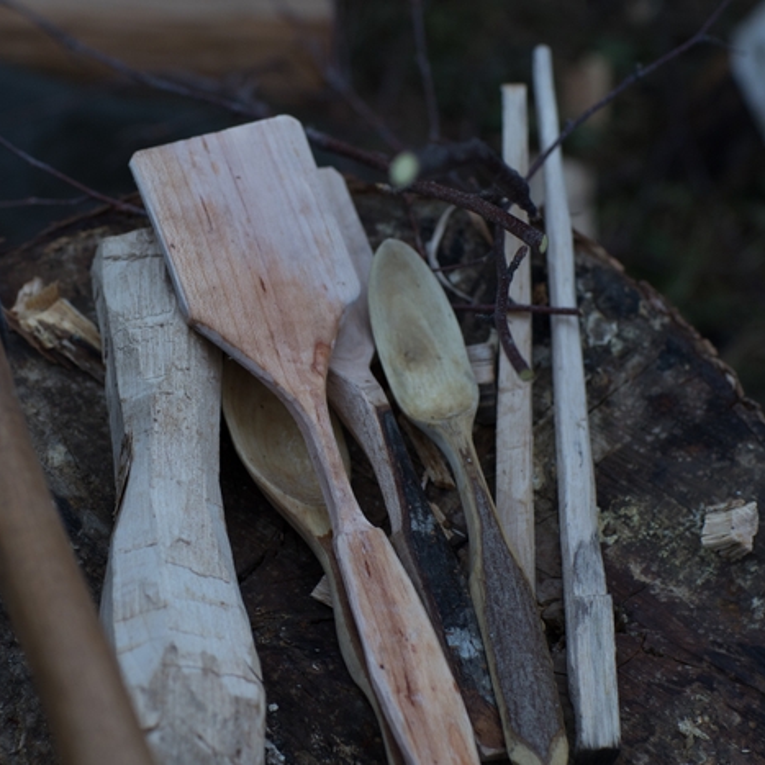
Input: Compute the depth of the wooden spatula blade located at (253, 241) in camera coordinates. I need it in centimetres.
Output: 51.5
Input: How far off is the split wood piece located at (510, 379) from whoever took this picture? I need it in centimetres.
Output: 52.7
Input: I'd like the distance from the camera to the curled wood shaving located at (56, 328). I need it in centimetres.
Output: 54.5
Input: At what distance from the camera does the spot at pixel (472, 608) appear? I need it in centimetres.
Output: 47.3
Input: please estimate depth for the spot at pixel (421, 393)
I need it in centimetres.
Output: 51.4
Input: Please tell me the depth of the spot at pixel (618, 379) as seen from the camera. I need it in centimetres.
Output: 54.6
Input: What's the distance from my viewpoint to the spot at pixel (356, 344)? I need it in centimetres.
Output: 52.4
